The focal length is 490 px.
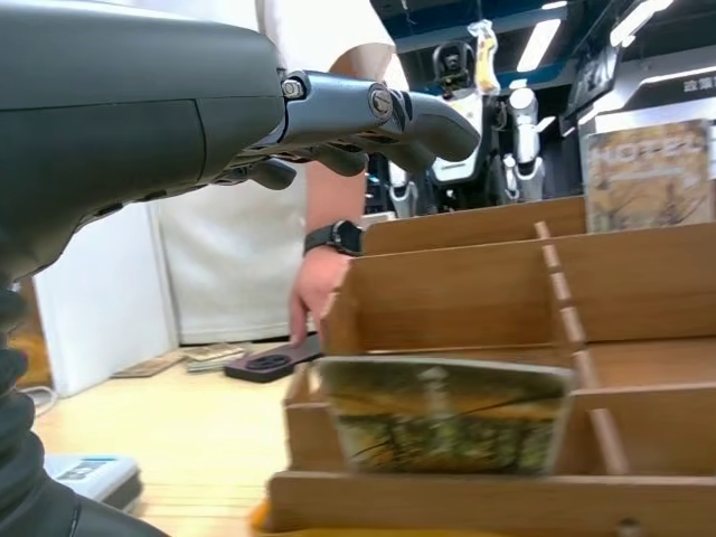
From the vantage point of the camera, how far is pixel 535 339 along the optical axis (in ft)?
0.738

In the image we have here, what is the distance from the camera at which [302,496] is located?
13.2 centimetres

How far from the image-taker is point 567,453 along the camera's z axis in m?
0.136

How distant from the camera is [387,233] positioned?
262mm

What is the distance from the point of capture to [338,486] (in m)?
0.128

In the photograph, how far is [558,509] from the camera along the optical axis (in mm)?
116

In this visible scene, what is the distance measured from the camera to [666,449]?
0.131 metres
